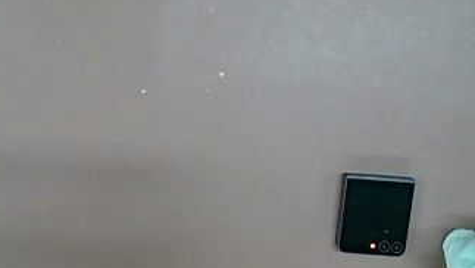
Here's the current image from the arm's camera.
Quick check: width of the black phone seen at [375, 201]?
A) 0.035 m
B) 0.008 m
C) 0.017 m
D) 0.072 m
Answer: D
